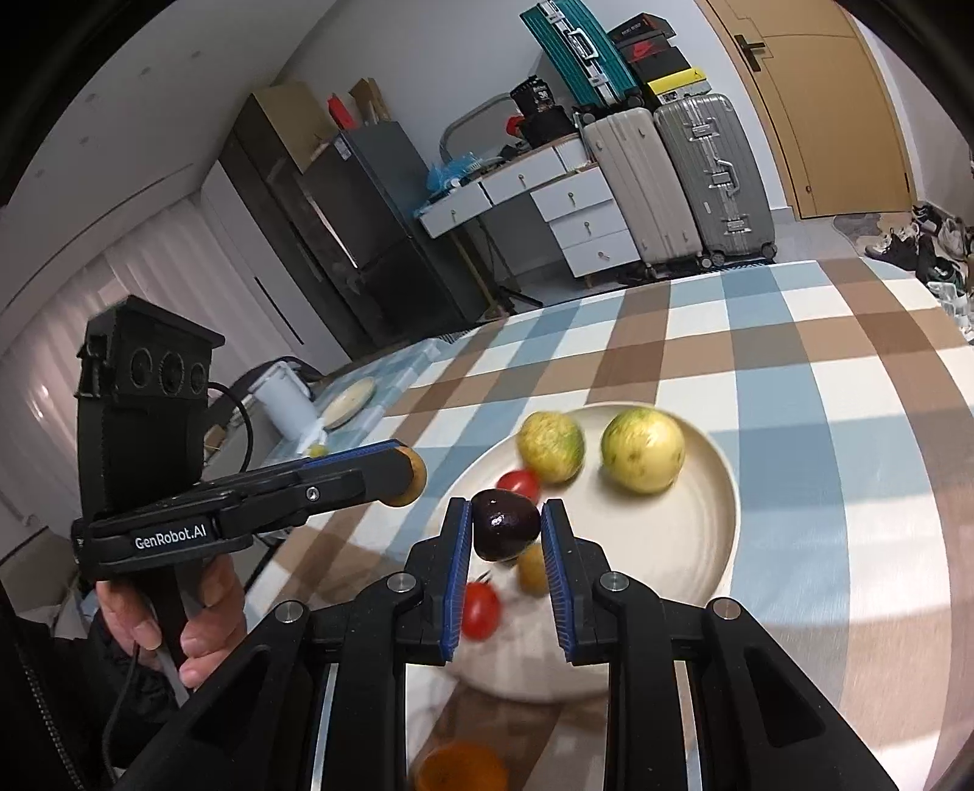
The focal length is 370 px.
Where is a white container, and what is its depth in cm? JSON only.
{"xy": [285, 397], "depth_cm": 101.2}
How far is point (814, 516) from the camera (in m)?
0.142
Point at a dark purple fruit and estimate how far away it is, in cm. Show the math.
Pixel: (505, 517)
Edge pixels: (504, 489), (508, 559)
Span in the image = sqrt((508 - 504)^2 + (559 - 489)^2) = 70 px
Actual span ≈ 2.4 cm
Distance = focal length * actual span / span in the image = 370 * 2.4 / 70 = 12.7 cm
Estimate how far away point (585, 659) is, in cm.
6.5
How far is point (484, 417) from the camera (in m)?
0.389
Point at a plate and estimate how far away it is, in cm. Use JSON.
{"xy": [346, 404], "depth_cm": 93.4}
